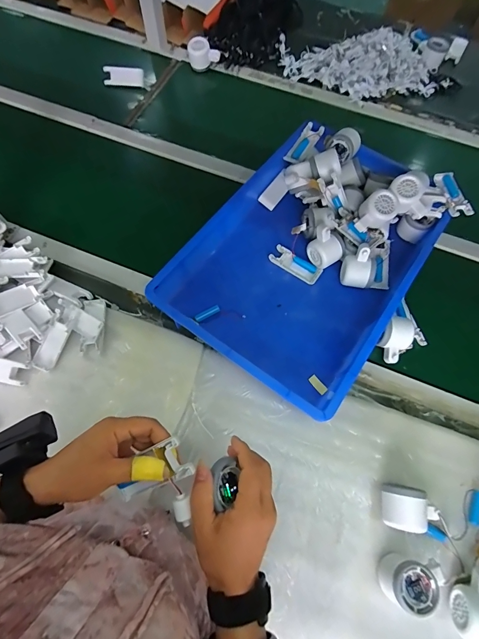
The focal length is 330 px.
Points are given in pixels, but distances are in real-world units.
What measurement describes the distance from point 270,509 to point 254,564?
48 millimetres

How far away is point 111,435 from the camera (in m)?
0.311

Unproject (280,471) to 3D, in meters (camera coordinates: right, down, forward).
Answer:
(0.066, 0.243, 0.528)

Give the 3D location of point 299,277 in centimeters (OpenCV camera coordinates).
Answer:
(11.7, -8.3, 65.1)

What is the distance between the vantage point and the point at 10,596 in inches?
8.48

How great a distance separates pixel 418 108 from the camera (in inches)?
34.27

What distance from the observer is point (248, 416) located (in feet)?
1.815

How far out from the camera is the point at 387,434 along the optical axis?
1.758ft

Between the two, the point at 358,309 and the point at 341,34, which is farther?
the point at 341,34

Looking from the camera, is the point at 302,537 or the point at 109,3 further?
the point at 109,3

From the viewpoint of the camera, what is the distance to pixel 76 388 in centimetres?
55.8

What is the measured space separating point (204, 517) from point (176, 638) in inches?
3.50

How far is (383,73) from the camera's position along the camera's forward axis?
2.856 ft

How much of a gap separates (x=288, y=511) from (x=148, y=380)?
0.302 metres

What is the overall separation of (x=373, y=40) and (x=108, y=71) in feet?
2.287

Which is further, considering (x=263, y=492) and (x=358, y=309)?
(x=358, y=309)

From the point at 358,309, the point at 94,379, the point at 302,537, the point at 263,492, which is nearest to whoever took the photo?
the point at 263,492

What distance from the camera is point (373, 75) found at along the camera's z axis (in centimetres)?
86.8

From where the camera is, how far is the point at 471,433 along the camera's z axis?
54.6 centimetres

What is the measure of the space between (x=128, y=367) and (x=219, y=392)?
0.525ft

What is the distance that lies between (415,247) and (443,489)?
45.2 cm

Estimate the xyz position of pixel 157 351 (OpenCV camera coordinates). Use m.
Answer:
(-0.142, 0.056, 0.572)

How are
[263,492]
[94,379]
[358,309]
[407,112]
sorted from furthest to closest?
[407,112] → [358,309] → [94,379] → [263,492]
